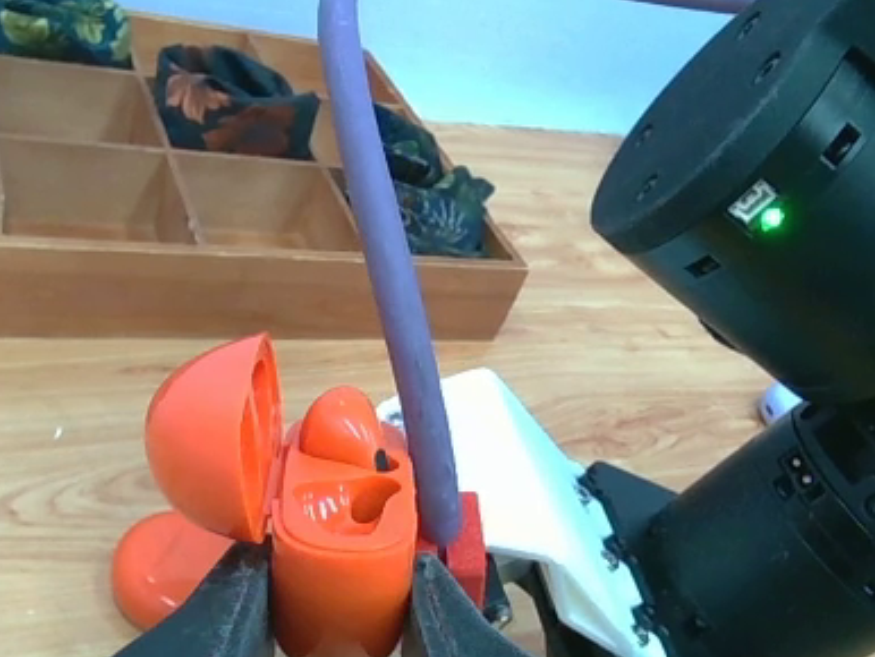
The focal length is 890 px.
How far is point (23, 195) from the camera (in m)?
0.434
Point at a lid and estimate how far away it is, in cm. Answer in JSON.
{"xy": [211, 422], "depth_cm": 11.8}
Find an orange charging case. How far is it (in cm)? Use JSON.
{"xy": [323, 485], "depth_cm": 12.6}
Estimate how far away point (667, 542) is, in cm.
21.6
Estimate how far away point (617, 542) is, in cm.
21.3
